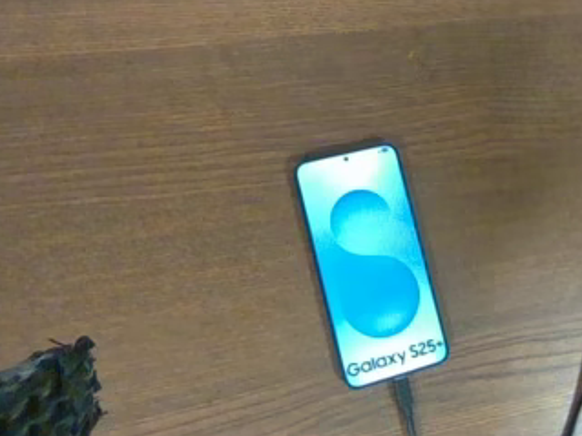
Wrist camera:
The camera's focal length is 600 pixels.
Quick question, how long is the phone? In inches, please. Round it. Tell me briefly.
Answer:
That's around 6 inches.
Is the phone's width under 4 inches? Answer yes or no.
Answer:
Yes.
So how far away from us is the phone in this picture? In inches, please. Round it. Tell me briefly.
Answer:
Looks like 16 inches.
